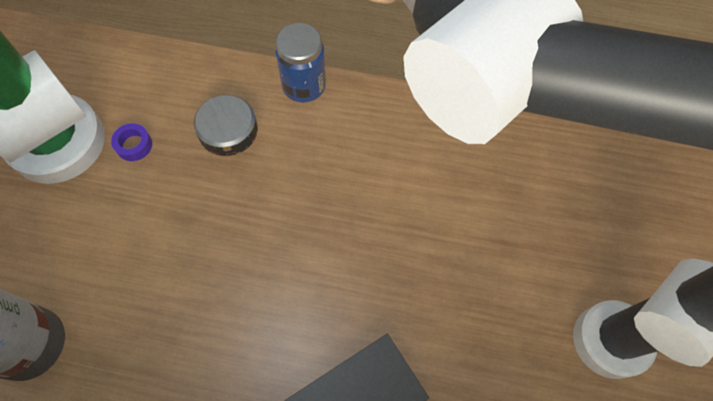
Operator: Measure the straight-line distance from the jar at 301,62 to the can at 225,125. I need it in inches. A rough figure will do. Don't use digits.
Robot: Five inches
Operator: Can you tell how far the spot at 659,349 is from the camera? I need it in inches. A rough figure will do. Don't use digits.
Robot: Twenty-one inches
Operator: Looking at this photo, what's the depth of the jar at 301,62? I need it in inches. A rough figure will do. Don't use digits.
Robot: Twenty-eight inches
Operator: Could you estimate how far the can at 225,125 is from the camera? I need it in inches. A rough figure will do. Don't use digits.
Robot: Twenty-nine inches
Operator: ok so the spot at 548,57 and the spot at 37,262, which one is further away from the camera in this shot
Robot: The spot at 37,262
Operator: Range to the spot at 443,27? I need it in inches. A rough figure will do. Don't use digits.
Robot: Eleven inches
